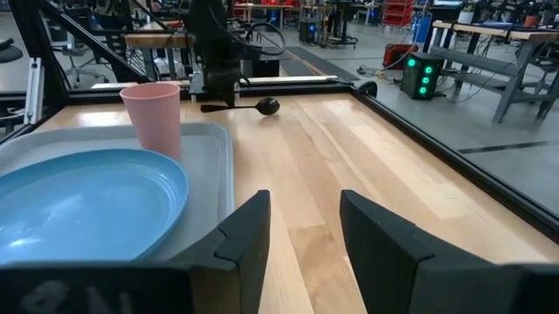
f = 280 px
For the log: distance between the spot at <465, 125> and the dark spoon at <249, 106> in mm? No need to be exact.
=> 2908 mm.
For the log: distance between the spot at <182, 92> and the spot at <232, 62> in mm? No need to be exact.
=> 248 mm.
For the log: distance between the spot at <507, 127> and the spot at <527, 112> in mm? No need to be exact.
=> 750 mm.
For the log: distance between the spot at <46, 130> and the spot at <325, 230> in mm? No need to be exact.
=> 513 mm.
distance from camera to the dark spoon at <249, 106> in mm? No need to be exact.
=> 655 mm.
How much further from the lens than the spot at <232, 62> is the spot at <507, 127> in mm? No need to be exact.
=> 2243 mm.
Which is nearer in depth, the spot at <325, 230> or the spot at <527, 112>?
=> The spot at <325, 230>.
